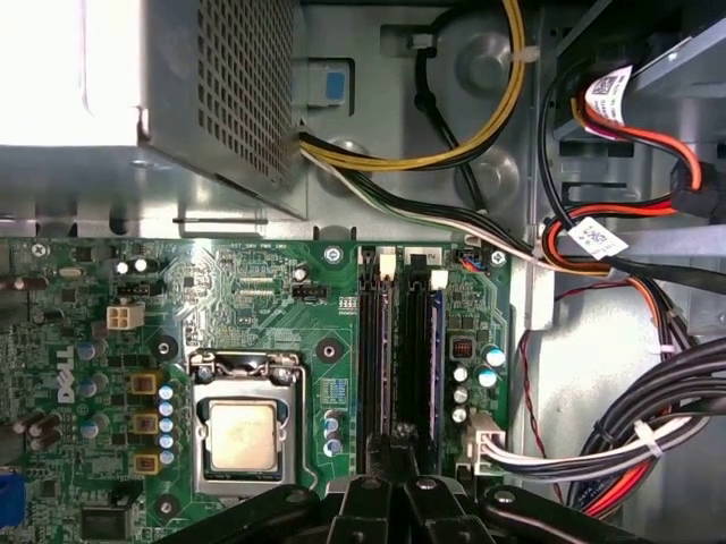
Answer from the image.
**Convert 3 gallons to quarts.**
3 gallons is 12 quarts.

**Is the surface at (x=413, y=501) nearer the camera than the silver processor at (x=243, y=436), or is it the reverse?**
The surface at (x=413, y=501).

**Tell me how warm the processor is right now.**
I can't tell the processor's temperature from a photo.

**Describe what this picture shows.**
It shows the inside of an open desktop computer, with a green motherboard, a metal power supply, bundles of coloured cables and a dark gripper at the bottom edge.

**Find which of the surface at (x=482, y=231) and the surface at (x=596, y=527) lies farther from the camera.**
The surface at (x=482, y=231).

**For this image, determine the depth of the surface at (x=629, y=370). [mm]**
216mm.

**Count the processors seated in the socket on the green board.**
Just one.

